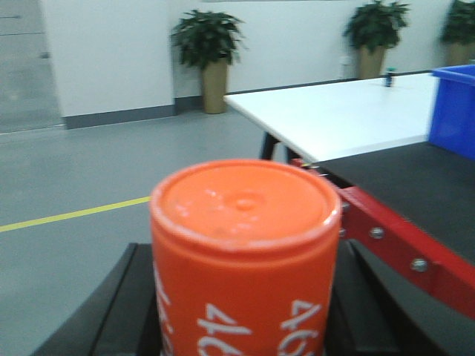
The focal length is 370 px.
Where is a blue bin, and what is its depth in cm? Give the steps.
Pixel: (453, 107)
Endpoints: (451, 67), (451, 150)
Size in the image = 150 − 67 = 83 px
Physical size ≈ 19.2 cm
Depth = focal length × physical size / size in the image = 370 × 19.2 / 83 = 85.6 cm
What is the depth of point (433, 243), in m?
0.57
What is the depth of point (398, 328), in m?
0.08
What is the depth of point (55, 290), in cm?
173.5
